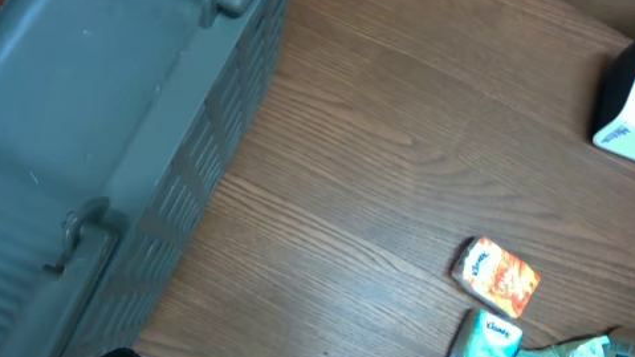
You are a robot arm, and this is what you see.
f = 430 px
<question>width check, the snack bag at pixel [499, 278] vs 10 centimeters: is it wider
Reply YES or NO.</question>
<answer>NO.</answer>
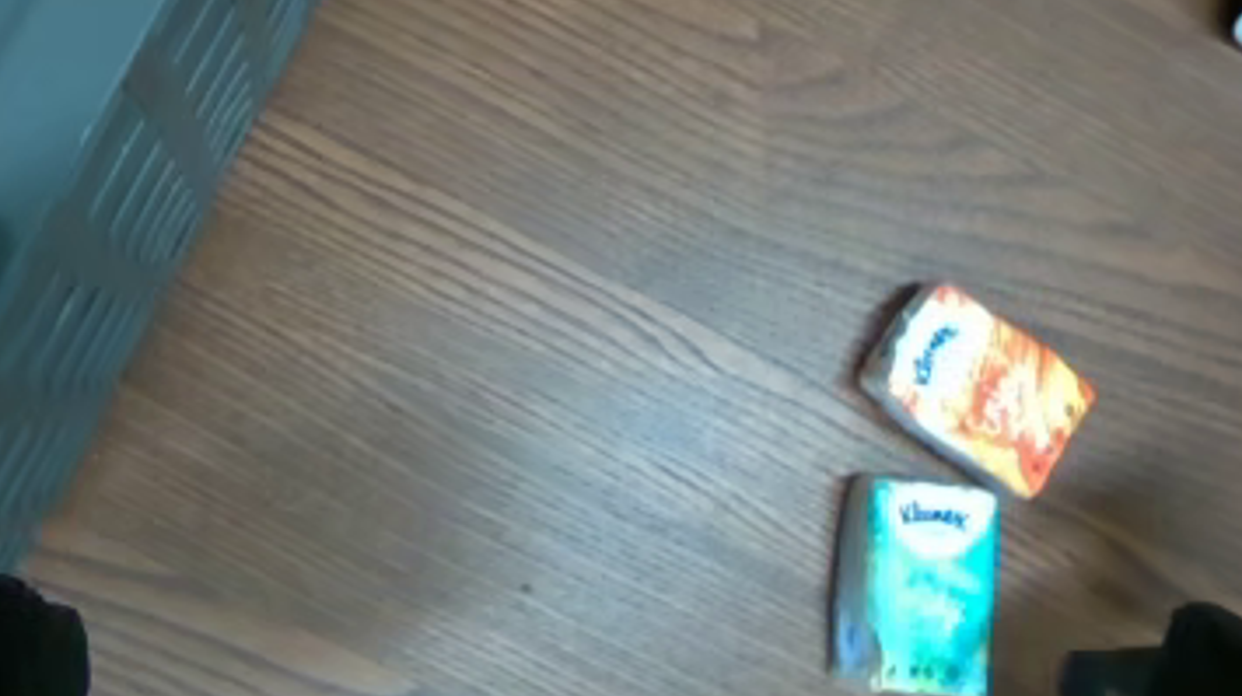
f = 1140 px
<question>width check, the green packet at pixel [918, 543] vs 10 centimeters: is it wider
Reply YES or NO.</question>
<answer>NO.</answer>
